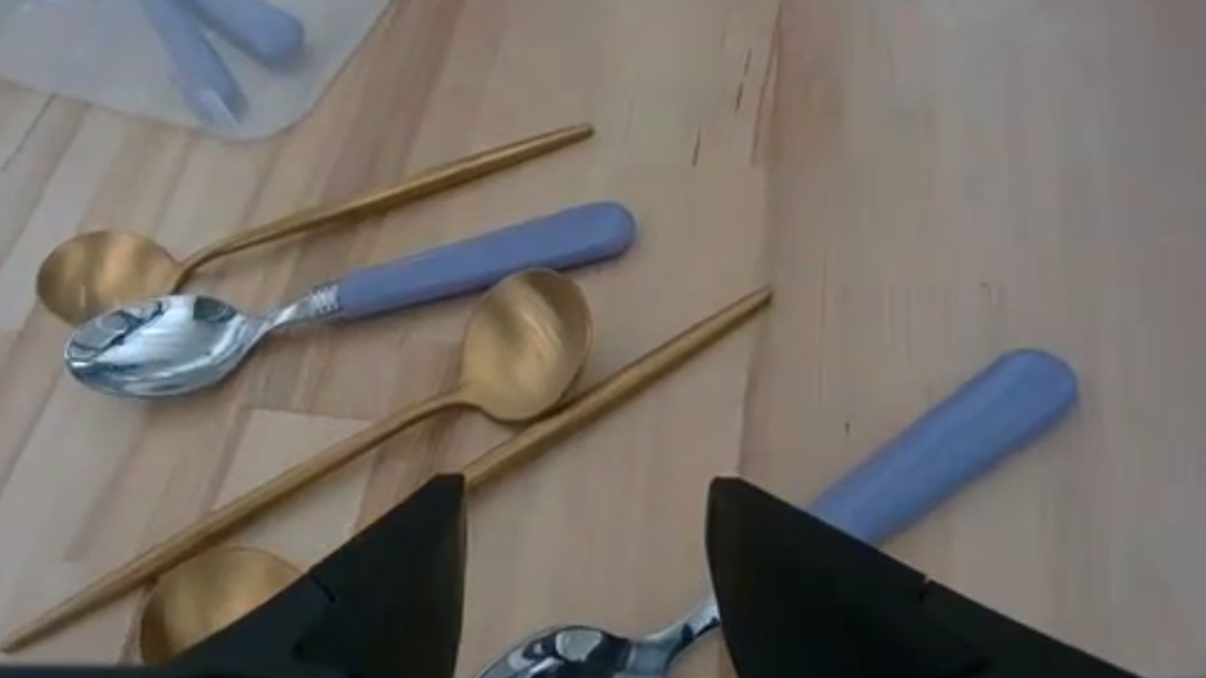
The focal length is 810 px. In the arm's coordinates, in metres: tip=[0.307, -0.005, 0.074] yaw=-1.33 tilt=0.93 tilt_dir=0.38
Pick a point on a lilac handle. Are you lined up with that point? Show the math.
Lilac handle: at (579, 237)
Going straight down, the gripper lands at: (641, 658)
Error right in the picture ~ -0.009 m
Error up in the picture ~ 0.115 m
Picture right, in the arm's axes = (cos(yaw), sin(yaw)) = (cos(-1.33), sin(-1.33)) = (0.238, -0.971)
Picture up, in the arm's axes = (-sin(yaw), cos(yaw)) = (0.971, 0.238)
Move = error right * picture right + error up * picture up = -0.009 * (0.238, -0.971) + 0.115 * (0.971, 0.238) = (0.110, 0.036) m
New position = tip + move = (0.307, -0.005) + (0.110, 0.036) = (0.417, 0.031) m
Distance to move = sqrt(0.110**2 + 0.036**2) = 0.116 m
Lined up (within 0.02 m)? 0.116 >= 0.02, so no
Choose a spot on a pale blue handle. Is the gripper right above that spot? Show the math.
Pale blue handle: at (1013, 401)
Going straight down, the gripper lands at: (641, 658)
Error right in the picture ~ 0.090 m
Error up in the picture ~ 0.054 m
Picture right, in the arm's axes = (cos(yaw), sin(yaw)) = (cos(-1.33), sin(-1.33)) = (0.238, -0.971)
Picture up, in the arm's axes = (-sin(yaw), cos(yaw)) = (0.971, 0.238)
Move = error right * picture right + error up * picture up = 0.090 * (0.238, -0.971) + 0.054 * (0.971, 0.238) = (0.074, -0.075) m
New position = tip + move = (0.307, -0.005) + (0.074, -0.075) = (0.381, -0.080) m
Distance to move = sqrt(0.074**2 + (-0.075)**2) = 0.105 m
Lined up (within 0.02 m)? 0.105 >= 0.02, so no
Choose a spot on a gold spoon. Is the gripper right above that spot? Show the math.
Gold spoon: at (110, 266)
Going straight down, the gripper lands at: (641, 658)
Error right in the picture ~ -0.153 m
Error up in the picture ~ 0.121 m
Picture right, in the arm's axes = (cos(yaw), sin(yaw)) = (cos(-1.33), sin(-1.33)) = (0.238, -0.971)
Picture up, in the arm's axes = (-sin(yaw), cos(yaw)) = (0.971, 0.238)
Move = error right * picture right + error up * picture up = -0.153 * (0.238, -0.971) + 0.121 * (0.971, 0.238) = (0.081, 0.177) m
New position = tip + move = (0.307, -0.005) + (0.081, 0.177) = (0.388, 0.172) m
Distance to move = sqrt(0.081**2 + 0.177**2) = 0.195 m
Lined up (within 0.02 m)? 0.195 >= 0.02, so no
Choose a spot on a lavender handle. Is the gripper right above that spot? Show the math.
Lavender handle: at (209, 88)
Going straight down, the gripper lands at: (641, 658)
Error right in the picture ~ -0.138 m
Error up in the picture ~ 0.202 m
Picture right, in the arm's axes = (cos(yaw), sin(yaw)) = (cos(-1.33), sin(-1.33)) = (0.238, -0.971)
Picture up, in the arm's axes = (-sin(yaw), cos(yaw)) = (0.971, 0.238)
Move = error right * picture right + error up * picture up = -0.138 * (0.238, -0.971) + 0.202 * (0.971, 0.238) = (0.163, 0.182) m
New position = tip + move = (0.307, -0.005) + (0.163, 0.182) = (0.470, 0.177) m
Distance to move = sqrt(0.163**2 + 0.182**2) = 0.244 m
Lined up (within 0.02 m)? 0.244 >= 0.02, so no
